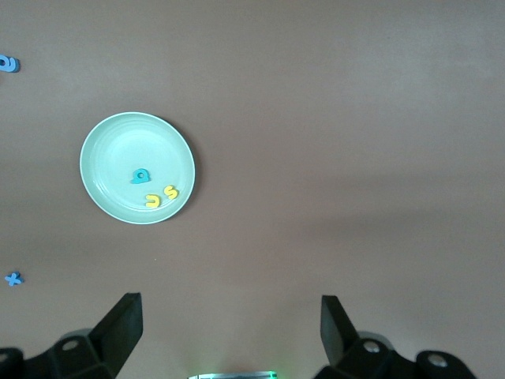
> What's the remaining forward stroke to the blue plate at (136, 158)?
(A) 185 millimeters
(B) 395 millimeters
(B) 395 millimeters
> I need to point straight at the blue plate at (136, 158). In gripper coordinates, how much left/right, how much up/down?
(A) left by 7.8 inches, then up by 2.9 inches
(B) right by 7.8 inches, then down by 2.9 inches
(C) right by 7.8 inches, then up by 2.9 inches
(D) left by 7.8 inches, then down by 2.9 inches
(A) left by 7.8 inches, then up by 2.9 inches
